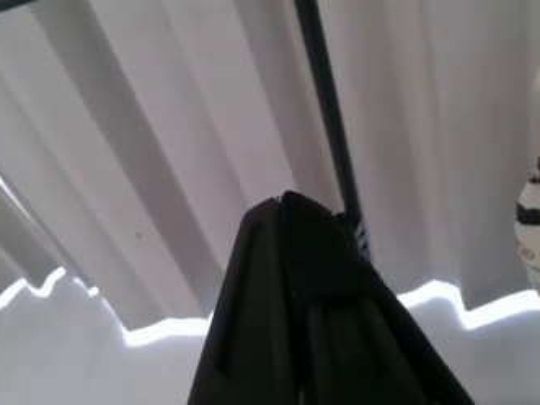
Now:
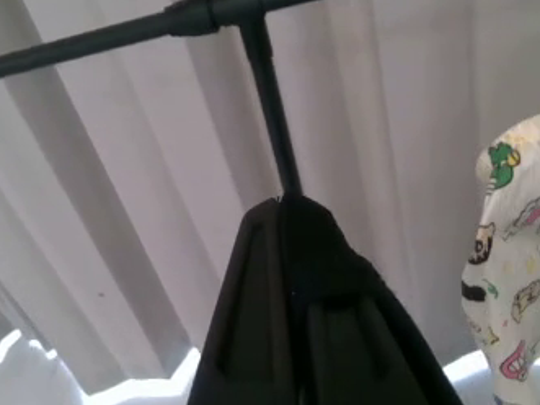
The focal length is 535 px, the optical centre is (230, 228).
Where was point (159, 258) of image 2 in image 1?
[197, 195]
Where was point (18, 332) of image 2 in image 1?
[62, 269]
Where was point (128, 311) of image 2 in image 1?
[167, 247]
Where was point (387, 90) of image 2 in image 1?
[434, 12]
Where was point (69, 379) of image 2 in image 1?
[111, 315]
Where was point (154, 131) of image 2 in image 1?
[190, 63]
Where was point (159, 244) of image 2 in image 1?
[197, 180]
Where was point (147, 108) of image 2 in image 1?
[183, 39]
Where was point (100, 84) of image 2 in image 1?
[135, 14]
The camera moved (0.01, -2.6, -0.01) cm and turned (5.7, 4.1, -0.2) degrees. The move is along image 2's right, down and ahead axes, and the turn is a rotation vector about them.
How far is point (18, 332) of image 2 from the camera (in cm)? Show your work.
In image 1: (62, 269)
Lens distortion: small
Corrected for the turn = (62, 269) rotated by (-5.7, -4.1, 0.2) degrees = (16, 324)
Shift in y = 324 - 332 = -8 px, too small to triangulate
Depth ≈ 180.5 cm
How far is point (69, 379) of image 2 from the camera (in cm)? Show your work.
In image 1: (111, 315)
Lens distortion: small
Corrected for the turn = (111, 315) rotated by (-5.7, -4.1, 0.2) degrees = (67, 372)
Shift in y = 372 - 379 = -7 px, too small to triangulate
Depth ≈ 163.4 cm
